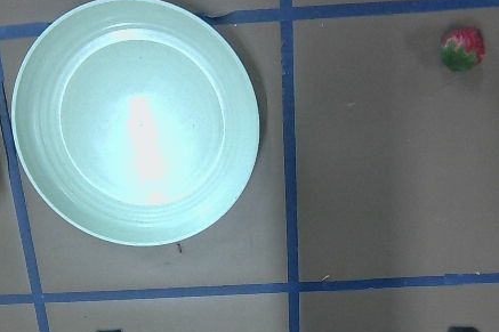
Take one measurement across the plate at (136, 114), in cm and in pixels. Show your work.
Physical size ~ 19.6 cm
Edge pixels: (13, 120), (258, 120)
Apparent size = 258 - 13 = 245 px
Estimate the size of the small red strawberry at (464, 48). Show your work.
Physical size ~ 3.1 cm
Edge pixels: (441, 54), (483, 45)
Apparent size = sqrt((483 - 441)**2 + (54 - 45)**2) = 43 px
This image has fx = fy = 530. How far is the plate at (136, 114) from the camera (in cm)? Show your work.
Depth = focal length * physical size / apparent size = 530 * 19.6 / 245 = 42.4 cm
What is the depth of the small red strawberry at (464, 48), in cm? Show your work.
Depth = focal length * physical size / apparent size = 530 * 3.1 / 43 = 38.2 cm
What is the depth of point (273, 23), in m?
0.421
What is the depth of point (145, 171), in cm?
45.2
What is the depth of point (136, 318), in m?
0.503
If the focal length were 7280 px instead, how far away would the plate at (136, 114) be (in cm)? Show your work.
Depth = focal length * physical size / apparent size = 7280 * 19.6 / 245 = 582.4 cm
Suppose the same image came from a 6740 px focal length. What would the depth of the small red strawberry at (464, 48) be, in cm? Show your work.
Depth = focal length * physical size / apparent size = 6740 * 3.1 / 43 = 485.9 cm
